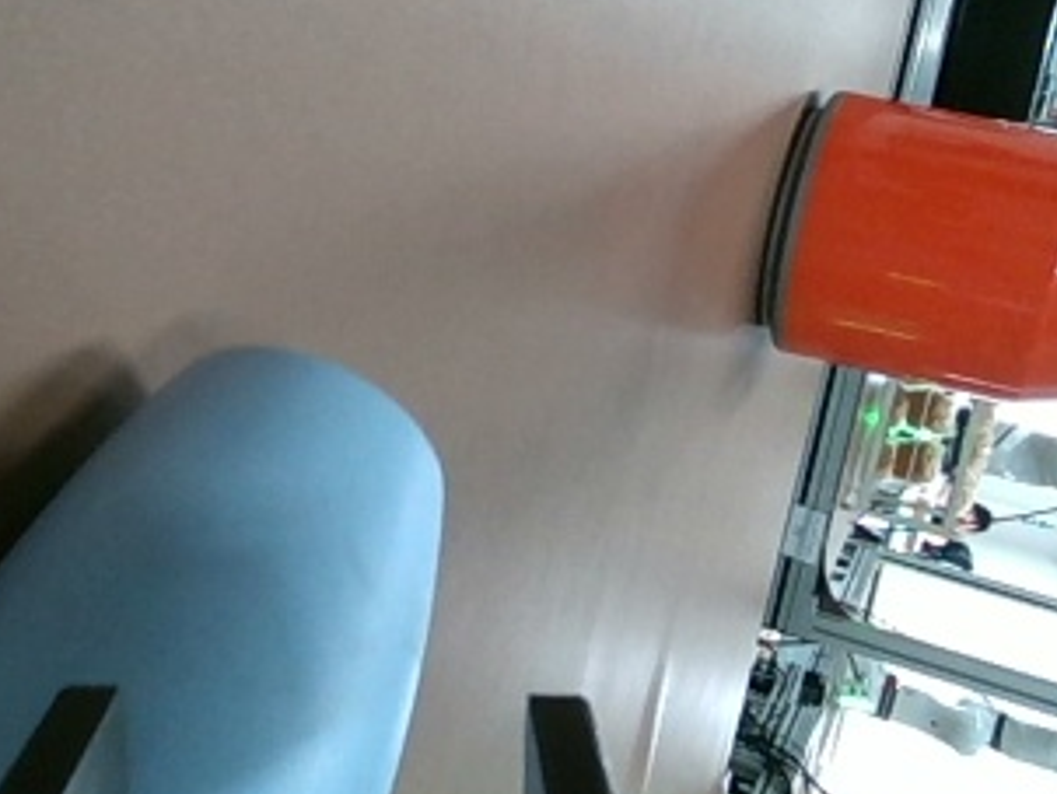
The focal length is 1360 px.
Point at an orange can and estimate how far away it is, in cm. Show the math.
Location: (946, 250)
Opposite edges: (919, 374), (978, 119)
Size in the image = √((978 - 919)² + (374 - 119)²) = 262 px
Actual size ≈ 16.8 cm
Depth = focal length × actual size / size in the image = 1360 × 16.8 / 262 = 87.2 cm
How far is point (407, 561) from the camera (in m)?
0.232
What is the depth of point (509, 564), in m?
0.508
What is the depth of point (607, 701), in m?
0.749
